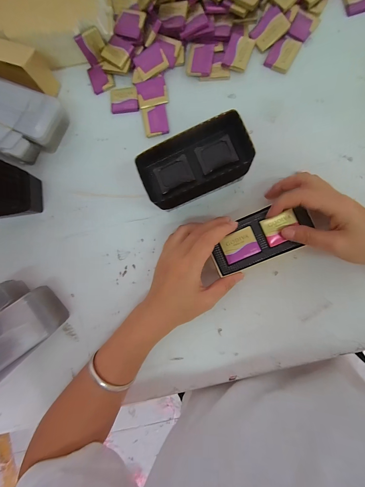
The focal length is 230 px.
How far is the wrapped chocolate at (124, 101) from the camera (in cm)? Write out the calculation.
Edges: (110, 100), (138, 100)
Actual size ≈ 3.8 cm
Size in the image = 138 - 110 = 28 px
Distance from the camera = focal length * actual size / size in the image = 230 * 3.8 / 28 = 31.2 cm
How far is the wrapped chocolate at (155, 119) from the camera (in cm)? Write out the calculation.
Edges: (152, 106), (159, 135)
Actual size ≈ 4.0 cm
Size in the image = sqrt((159 - 152)^2 + (135 - 106)^2) = 30 px
Distance from the camera = focal length * actual size / size in the image = 230 * 4.0 / 30 = 30.7 cm
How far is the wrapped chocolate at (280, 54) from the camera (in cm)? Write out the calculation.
Edges: (290, 37), (273, 70)
Actual size ≈ 4.6 cm
Size in the image = sqrt((290 - 273)^2 + (70 - 37)^2) = 37 px
Distance from the camera = focal length * actual size / size in the image = 230 * 4.6 / 37 = 28.6 cm
